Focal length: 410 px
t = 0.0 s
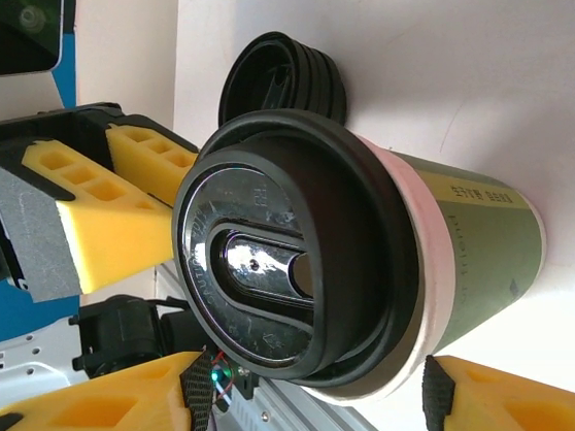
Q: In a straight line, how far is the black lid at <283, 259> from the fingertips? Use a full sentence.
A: From the end effector fingertips to the black lid at <283, 259> it is 2.9 centimeters.
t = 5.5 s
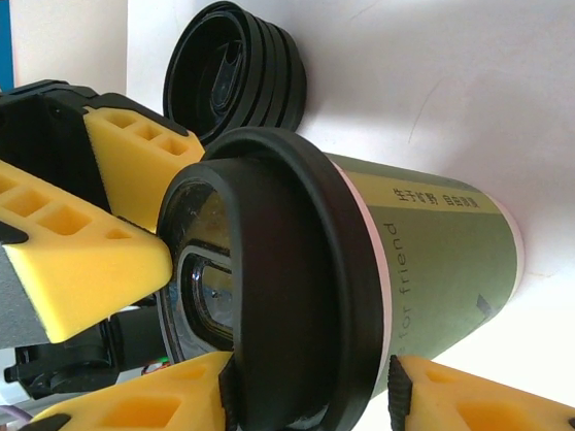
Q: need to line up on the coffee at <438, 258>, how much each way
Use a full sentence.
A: Lining the jaws up with the coffee at <438, 258> requires a translation of 3.2 centimeters right and 1.7 centimeters up.
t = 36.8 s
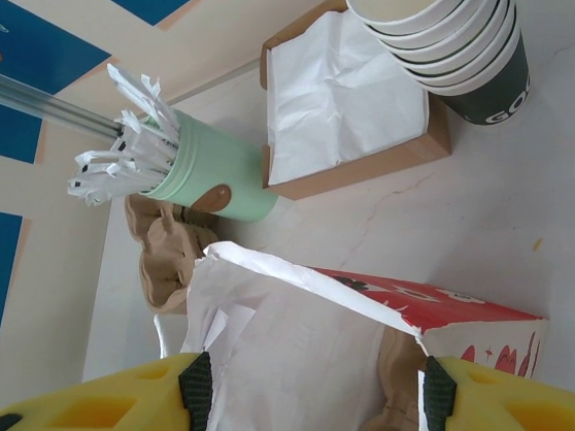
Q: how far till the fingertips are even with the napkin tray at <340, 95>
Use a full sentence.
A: Looking down the gripper's axis, the fingertips are behind the napkin tray at <340, 95> by 39.0 centimeters.
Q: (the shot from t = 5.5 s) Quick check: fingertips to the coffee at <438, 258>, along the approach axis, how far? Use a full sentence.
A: The gripper's remaining advance to be level with the coffee at <438, 258> is 2.3 centimeters.
